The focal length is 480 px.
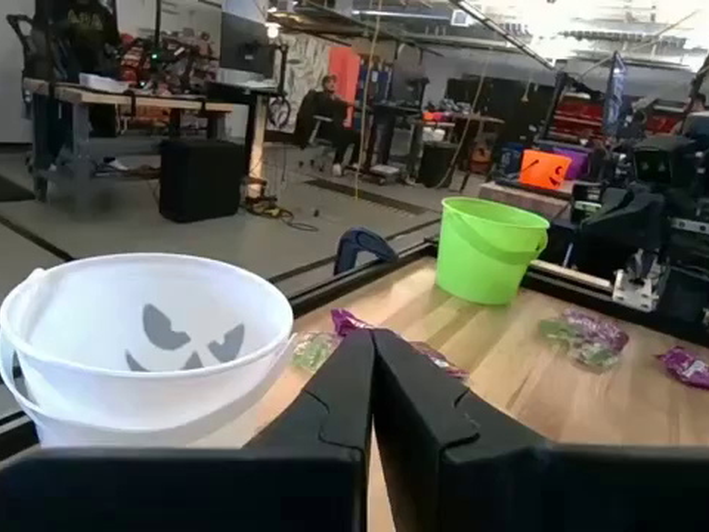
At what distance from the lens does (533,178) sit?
6.304ft

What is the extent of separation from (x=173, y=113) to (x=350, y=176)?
2593mm

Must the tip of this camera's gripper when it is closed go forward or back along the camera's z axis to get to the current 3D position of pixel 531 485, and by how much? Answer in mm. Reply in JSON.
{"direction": "back", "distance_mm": 70}

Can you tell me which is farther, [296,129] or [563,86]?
[296,129]

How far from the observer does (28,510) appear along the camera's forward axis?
1.36 inches

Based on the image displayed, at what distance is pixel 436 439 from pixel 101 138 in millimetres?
3857

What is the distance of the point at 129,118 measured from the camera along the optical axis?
3599mm

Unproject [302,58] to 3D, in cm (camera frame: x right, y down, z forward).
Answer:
(-58.2, -227.9, 524.0)

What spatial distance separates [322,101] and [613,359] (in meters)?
5.299

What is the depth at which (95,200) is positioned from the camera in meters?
3.733

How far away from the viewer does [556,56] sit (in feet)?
17.355

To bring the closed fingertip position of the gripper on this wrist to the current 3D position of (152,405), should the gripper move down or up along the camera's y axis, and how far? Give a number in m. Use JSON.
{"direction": "down", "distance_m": 0.040}

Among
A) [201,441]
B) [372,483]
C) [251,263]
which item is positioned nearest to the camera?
[201,441]

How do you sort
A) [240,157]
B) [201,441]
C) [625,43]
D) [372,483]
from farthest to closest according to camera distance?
[625,43] > [240,157] > [372,483] > [201,441]

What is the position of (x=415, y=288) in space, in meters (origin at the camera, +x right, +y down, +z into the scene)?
(0.083, 0.032, 0.666)

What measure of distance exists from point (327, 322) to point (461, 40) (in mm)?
5729

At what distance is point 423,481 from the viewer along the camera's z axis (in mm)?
68

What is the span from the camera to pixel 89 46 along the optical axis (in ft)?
11.123

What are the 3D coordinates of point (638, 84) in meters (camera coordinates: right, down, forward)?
(2.956, -1.884, 5.110)

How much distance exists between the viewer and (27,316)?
0.232 meters

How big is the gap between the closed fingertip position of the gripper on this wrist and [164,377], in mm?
124

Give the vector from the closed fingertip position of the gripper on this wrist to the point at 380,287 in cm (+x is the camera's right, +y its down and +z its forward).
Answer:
(2.9, 0.9, 53.4)

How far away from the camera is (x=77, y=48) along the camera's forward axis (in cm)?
332.8

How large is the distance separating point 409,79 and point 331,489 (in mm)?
5860

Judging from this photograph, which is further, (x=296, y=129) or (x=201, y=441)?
(x=296, y=129)

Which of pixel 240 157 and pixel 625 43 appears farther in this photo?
pixel 625 43

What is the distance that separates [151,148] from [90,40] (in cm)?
86.3
